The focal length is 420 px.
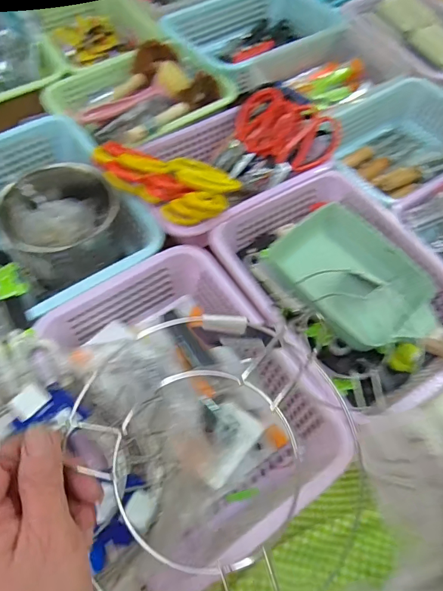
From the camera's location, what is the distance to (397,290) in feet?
1.832

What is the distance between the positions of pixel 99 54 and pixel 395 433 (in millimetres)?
957

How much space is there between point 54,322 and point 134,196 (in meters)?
0.218

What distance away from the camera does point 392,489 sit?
0.269m

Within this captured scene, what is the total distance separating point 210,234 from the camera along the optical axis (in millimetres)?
596

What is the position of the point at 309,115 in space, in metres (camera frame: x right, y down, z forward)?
(0.141, -0.291, 0.681)

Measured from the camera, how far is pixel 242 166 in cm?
71.0

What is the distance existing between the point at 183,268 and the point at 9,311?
0.224m

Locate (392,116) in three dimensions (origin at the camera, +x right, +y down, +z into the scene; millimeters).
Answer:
(340, -356, 841)

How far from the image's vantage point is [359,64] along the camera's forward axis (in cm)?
85.7

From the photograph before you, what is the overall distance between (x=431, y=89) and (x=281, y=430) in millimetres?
680

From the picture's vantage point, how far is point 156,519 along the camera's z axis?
38.6 cm

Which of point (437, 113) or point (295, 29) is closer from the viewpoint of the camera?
point (437, 113)

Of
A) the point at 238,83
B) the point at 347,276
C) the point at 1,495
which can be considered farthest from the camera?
the point at 238,83

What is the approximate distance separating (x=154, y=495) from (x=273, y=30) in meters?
1.031

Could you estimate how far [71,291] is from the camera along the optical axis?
0.547 meters

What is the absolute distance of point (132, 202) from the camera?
61.2 cm

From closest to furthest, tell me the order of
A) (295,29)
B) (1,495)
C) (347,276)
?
1. (1,495)
2. (347,276)
3. (295,29)

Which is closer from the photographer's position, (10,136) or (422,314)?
(422,314)

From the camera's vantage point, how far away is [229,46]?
94.9 centimetres

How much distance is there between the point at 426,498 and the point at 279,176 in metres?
0.538

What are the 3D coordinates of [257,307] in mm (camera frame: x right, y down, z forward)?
(45, 15, 533)

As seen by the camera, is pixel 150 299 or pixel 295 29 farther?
pixel 295 29
